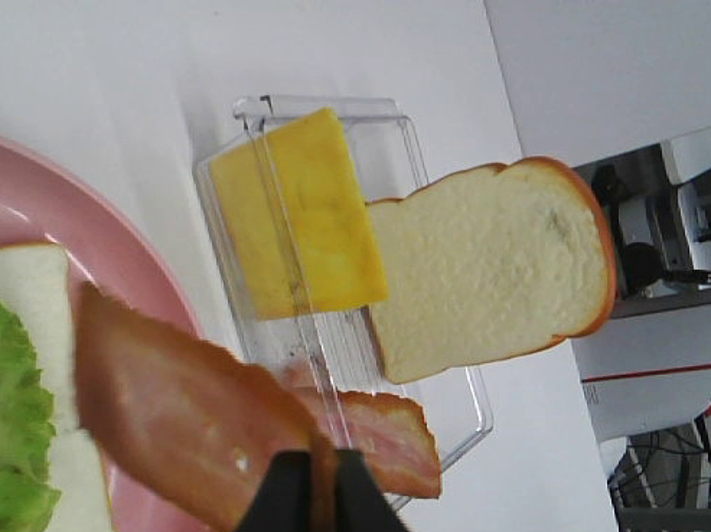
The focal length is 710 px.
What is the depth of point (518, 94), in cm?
64.5
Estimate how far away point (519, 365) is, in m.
0.573
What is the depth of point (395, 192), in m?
0.423
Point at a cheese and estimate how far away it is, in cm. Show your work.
Location: (309, 154)
Edges: (271, 133), (323, 310)
Span in pixels = sqrt((323 - 271)^2 + (310 - 133)^2) = 184 px
Actual span: about 7.7 cm
Distance from the camera = focal length * actual span / span in pixels = 710 * 7.7 / 184 = 29.7 cm
